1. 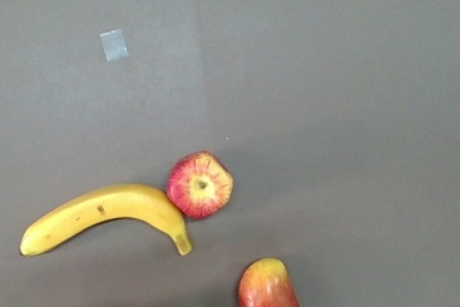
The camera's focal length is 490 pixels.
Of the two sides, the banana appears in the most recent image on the left.
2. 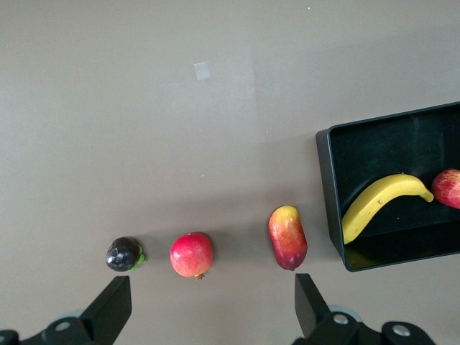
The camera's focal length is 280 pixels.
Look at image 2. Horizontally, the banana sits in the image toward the right.
